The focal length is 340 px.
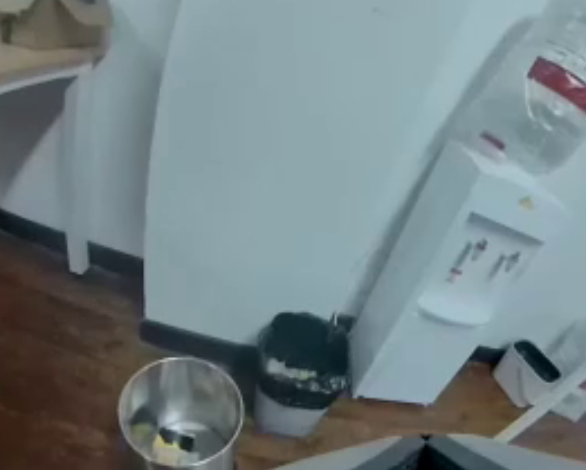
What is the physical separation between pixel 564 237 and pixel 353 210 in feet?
2.751

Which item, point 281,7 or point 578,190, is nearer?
point 281,7

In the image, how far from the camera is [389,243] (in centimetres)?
108.0

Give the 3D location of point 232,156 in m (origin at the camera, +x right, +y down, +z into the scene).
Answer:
(-0.135, -0.169, 0.772)

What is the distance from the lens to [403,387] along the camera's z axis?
1011 mm

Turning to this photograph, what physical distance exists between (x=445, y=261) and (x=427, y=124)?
0.400 meters

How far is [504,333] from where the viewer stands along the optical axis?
1205 millimetres

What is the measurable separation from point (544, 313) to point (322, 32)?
1.331 metres

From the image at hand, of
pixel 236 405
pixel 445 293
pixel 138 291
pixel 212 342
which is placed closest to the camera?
pixel 236 405

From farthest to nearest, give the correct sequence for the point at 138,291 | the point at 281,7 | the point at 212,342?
1. the point at 138,291
2. the point at 212,342
3. the point at 281,7

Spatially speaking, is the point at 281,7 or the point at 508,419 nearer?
the point at 281,7

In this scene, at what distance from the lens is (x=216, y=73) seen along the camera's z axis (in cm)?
69.4

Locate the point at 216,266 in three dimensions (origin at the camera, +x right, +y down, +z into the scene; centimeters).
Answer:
(-19.7, 7.9, 91.9)

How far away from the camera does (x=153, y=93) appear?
38.27 inches

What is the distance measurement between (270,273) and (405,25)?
2.140 ft

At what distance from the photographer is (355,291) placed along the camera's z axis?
119.2 centimetres

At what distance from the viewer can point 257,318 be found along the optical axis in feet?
3.235

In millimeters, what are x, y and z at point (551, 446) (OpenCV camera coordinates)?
(960, 878, 933)

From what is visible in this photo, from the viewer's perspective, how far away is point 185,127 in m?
0.757

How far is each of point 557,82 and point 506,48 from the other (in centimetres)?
25.0

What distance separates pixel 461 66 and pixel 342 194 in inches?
19.32

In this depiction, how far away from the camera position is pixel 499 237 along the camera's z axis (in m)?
0.708

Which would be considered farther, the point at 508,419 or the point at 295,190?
the point at 508,419
